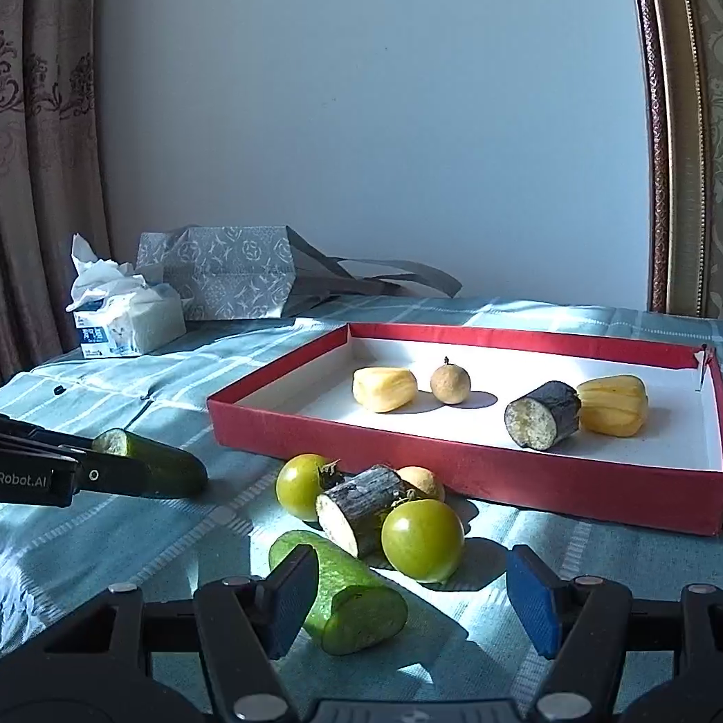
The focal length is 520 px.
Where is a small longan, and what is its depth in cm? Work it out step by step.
Location: (422, 481)
Edges: (406, 467), (444, 496)
Span in pixels = √((444 - 406)² + (496 - 467)²) = 48 px
Real span ≈ 2.3 cm
Distance = focal length × real span / span in pixels = 520 × 2.3 / 48 = 24.9 cm
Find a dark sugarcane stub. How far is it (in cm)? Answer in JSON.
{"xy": [543, 416], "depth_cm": 28.6}
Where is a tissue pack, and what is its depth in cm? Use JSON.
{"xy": [124, 321], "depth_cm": 55.1}
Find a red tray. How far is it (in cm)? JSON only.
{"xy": [467, 473], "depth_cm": 25.3}
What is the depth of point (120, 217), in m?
1.10
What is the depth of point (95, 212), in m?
1.07
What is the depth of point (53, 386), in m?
0.51
